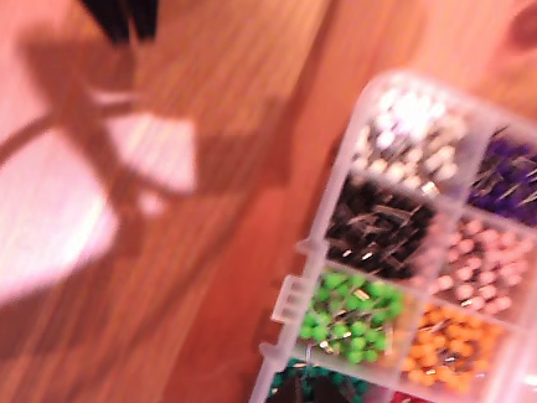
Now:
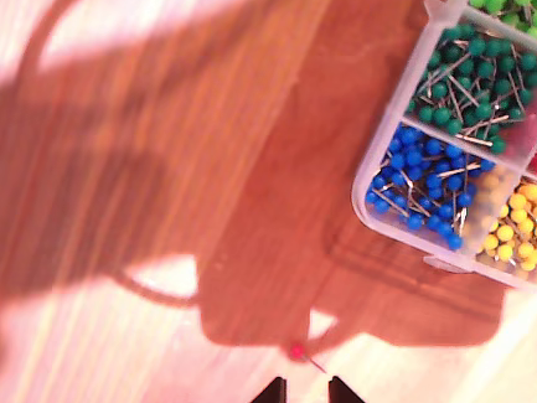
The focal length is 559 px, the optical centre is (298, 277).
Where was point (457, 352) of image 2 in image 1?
out of view
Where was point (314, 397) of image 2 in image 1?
out of view
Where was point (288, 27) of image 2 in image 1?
[151, 359]
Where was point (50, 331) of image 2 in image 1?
out of view
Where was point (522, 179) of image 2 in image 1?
out of view
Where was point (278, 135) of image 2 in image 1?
out of view
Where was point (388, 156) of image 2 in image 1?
out of view
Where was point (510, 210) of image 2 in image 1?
out of view
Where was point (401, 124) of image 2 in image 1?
out of view
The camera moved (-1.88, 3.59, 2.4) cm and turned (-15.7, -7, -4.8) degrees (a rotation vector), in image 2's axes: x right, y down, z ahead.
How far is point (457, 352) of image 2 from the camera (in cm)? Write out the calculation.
In image 1: out of view, so can't triangulate
Depth ≈ 16.8 cm
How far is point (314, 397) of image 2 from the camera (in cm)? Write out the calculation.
In image 1: out of view, so can't triangulate
Depth ≈ 17.4 cm
